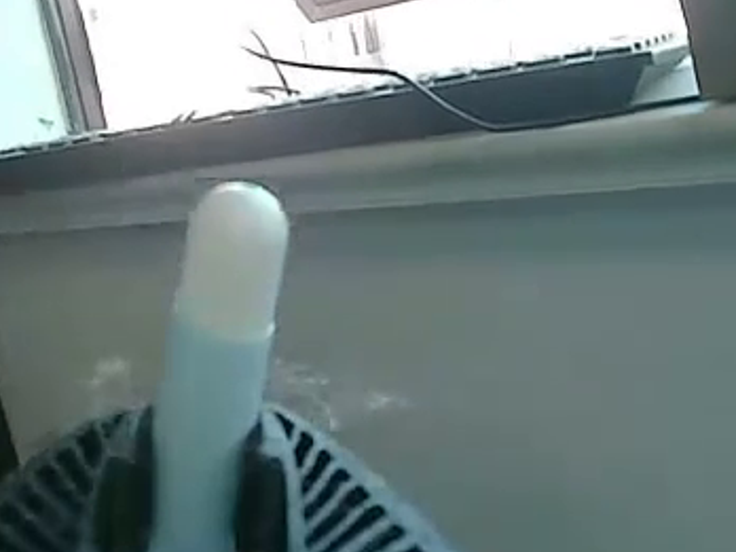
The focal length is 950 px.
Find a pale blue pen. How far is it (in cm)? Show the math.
Pixel: (204, 352)
Opposite edges: (152, 462), (237, 479)
Span in the image = √((237 − 152)² + (479 − 462)²) = 87 px
Actual span ≈ 1.1 cm
Distance = focal length × actual span ÷ span in the image = 950 × 1.1 ÷ 87 = 12.0 cm
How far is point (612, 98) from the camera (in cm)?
39.2
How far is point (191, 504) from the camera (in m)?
0.122
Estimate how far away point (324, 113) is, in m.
0.481
